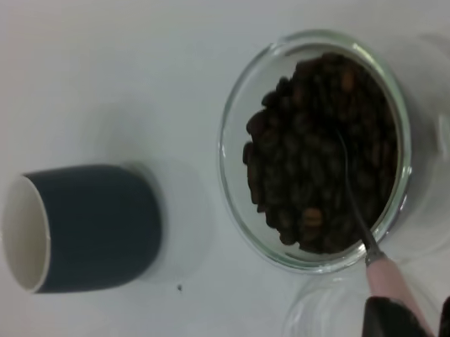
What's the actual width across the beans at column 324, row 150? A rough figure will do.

approx. 3 inches

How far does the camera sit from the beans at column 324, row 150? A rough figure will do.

approx. 8 inches

